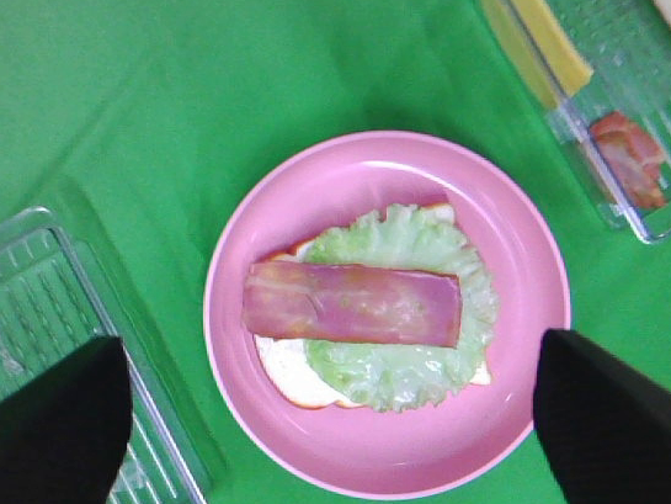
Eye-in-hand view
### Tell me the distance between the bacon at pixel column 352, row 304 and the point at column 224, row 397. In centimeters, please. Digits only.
8.9

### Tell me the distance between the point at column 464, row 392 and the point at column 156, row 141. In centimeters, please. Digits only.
24.6

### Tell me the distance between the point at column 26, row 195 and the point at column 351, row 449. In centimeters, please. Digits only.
25.2

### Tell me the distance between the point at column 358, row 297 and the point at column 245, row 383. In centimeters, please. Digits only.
8.5

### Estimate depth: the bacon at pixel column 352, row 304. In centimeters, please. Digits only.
34.9

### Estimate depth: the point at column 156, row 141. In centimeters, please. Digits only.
37.9

